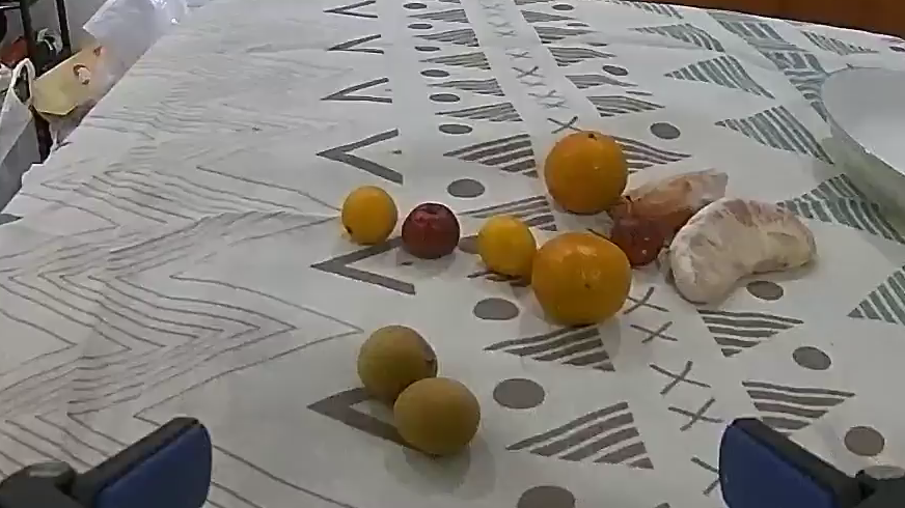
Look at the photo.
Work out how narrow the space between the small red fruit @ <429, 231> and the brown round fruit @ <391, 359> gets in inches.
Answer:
2.9
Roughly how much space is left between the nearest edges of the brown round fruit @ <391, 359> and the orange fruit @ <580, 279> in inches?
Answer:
2.1
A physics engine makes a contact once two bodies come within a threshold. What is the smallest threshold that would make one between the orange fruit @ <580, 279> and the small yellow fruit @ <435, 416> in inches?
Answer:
2.4
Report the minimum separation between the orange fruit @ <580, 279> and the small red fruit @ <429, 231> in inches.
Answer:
1.8
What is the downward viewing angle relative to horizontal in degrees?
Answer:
37
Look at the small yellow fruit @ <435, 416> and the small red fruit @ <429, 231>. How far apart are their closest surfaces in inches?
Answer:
3.7
